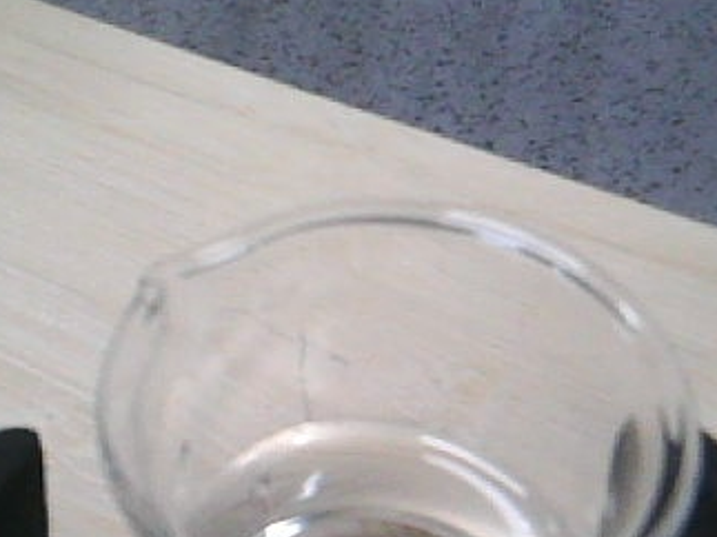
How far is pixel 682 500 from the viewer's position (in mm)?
98

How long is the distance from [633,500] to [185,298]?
0.149ft

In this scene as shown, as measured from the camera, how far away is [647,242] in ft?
0.66

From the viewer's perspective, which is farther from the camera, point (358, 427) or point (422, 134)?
point (422, 134)

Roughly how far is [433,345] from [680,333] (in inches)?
3.38

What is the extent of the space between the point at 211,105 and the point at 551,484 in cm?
14.2

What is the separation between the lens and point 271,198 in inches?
8.20

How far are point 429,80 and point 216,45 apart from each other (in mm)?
58

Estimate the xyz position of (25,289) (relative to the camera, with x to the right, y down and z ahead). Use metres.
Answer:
(-0.057, 0.004, 0.187)

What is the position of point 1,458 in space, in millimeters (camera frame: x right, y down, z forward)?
(-34, 18, 104)

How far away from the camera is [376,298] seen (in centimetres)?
10.9

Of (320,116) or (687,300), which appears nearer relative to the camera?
(687,300)

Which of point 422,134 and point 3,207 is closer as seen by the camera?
point 3,207

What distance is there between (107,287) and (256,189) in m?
0.04

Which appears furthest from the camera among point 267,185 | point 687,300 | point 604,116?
point 604,116

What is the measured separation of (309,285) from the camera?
10.8 cm

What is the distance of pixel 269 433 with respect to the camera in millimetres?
115

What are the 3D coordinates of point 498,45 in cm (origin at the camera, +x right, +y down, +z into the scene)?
(3.8, -6.1, 29.5)

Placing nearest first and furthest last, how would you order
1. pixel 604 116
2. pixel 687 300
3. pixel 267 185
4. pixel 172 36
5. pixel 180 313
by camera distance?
1. pixel 180 313
2. pixel 687 300
3. pixel 267 185
4. pixel 604 116
5. pixel 172 36

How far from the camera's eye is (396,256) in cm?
10.7

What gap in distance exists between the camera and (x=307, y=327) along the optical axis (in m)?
0.11

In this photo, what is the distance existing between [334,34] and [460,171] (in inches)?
3.76

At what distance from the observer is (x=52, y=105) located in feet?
0.76
